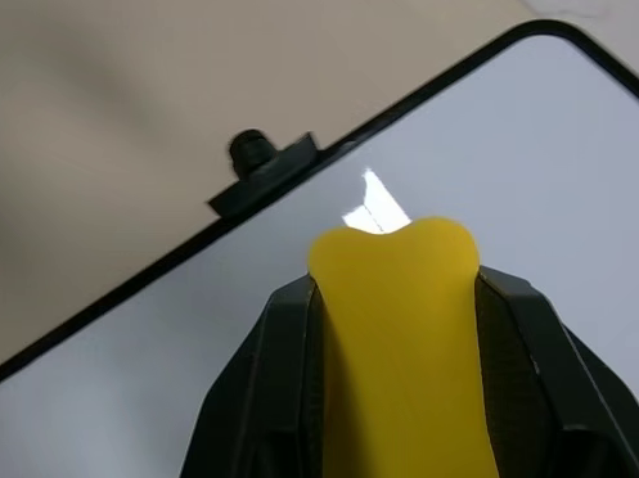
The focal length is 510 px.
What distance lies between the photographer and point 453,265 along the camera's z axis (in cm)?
9.4

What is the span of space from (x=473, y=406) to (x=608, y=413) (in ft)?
0.090

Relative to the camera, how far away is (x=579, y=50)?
132mm

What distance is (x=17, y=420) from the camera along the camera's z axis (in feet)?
0.407

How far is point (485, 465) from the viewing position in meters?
0.081

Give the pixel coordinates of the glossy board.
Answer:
(608, 194)

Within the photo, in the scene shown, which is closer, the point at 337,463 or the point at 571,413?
the point at 571,413

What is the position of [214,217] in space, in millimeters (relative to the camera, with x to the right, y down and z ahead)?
(-28, -6, 135)

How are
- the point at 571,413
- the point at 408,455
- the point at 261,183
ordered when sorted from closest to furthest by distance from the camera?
the point at 571,413 → the point at 408,455 → the point at 261,183

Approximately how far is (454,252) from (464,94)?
56 millimetres

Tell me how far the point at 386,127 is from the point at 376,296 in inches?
2.27

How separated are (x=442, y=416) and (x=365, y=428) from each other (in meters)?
0.013

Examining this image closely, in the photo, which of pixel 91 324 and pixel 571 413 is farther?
pixel 91 324

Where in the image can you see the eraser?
[401,360]

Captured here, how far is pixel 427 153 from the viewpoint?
0.127 metres

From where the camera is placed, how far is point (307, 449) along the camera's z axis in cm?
6.3

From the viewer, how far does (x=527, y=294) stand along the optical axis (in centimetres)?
8.0

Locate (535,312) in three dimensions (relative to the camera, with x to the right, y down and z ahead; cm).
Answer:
(3.3, 1.1, 7.5)

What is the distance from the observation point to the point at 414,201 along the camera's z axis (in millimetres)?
123
